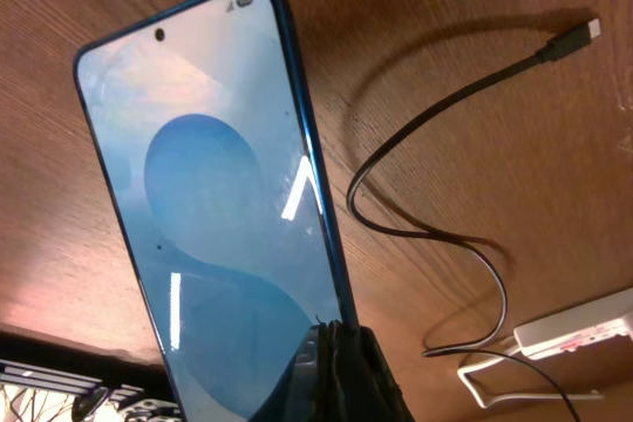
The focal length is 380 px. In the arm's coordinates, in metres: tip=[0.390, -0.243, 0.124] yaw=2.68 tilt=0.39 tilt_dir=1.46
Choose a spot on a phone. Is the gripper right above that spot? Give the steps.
Phone: pixel (190, 82)
Where the gripper would land: (325, 292)
Offset right in the image ≈ -0.031 m
Offset up in the image ≈ 0.042 m
Image right, in the arm's axes = (cos(yaw), sin(yaw)) = (cos(2.68), sin(2.68)) = (-0.895, 0.445)
Image up, in the arm's axes = (-sin(yaw), cos(yaw)) = (-0.445, -0.895)
Move = offset right × image right + offset up × image up = -0.031 × (-0.895, 0.445) + 0.042 × (-0.445, -0.895) = (0.009, -0.051) m
Goal = tip + move = (0.390, -0.243) + (0.009, -0.051) = (0.399, -0.294) m
Length of the move = √(0.009² + (-0.051)²) = 0.052 m
Lined up (within 0.02 m)? 0.052 ≥ 0.02, so no
